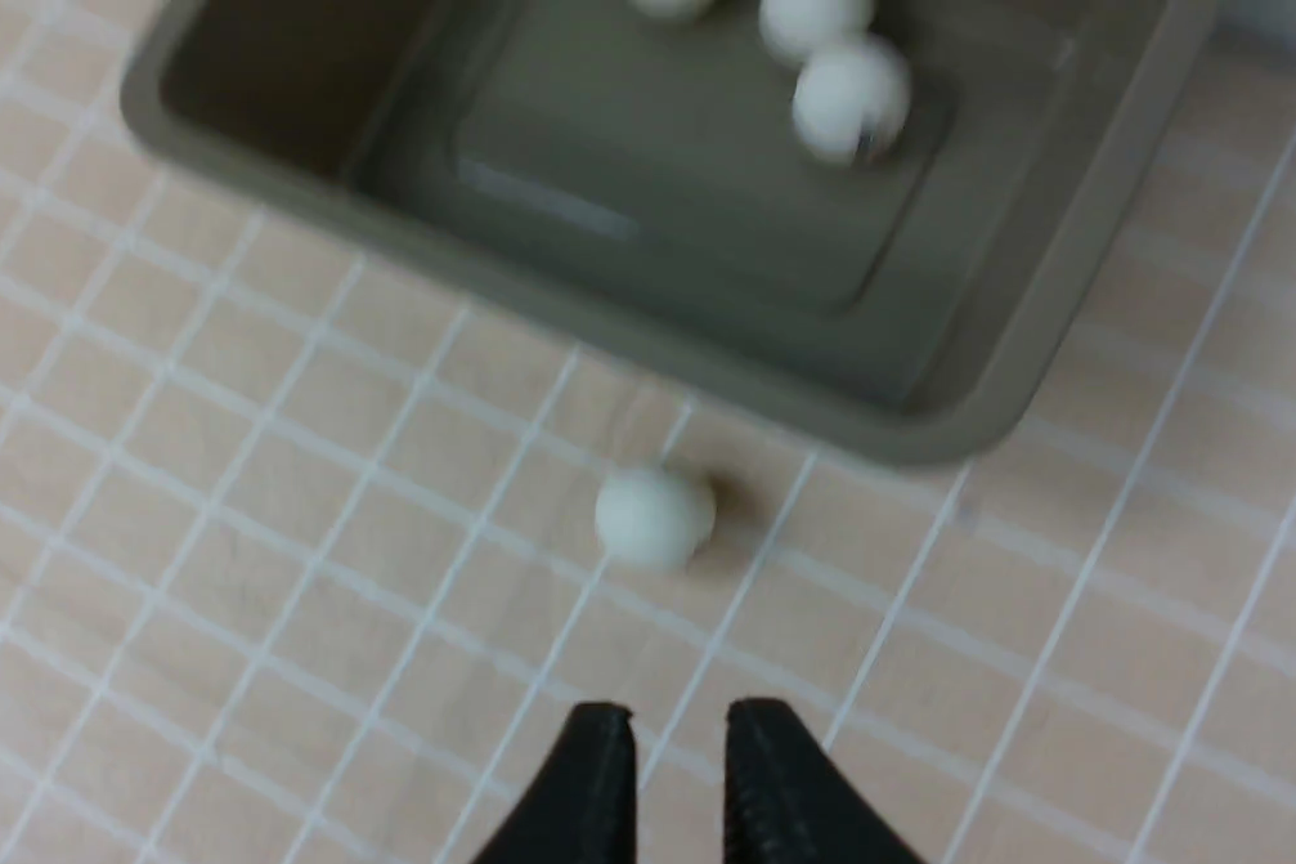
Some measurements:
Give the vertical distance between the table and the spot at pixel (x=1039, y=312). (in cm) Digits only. 9
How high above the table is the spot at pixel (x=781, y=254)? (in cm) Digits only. 0
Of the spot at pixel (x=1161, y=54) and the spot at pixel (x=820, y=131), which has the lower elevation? spot at pixel (x=820, y=131)
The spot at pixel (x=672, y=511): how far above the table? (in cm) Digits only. 4
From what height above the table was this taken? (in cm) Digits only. 39
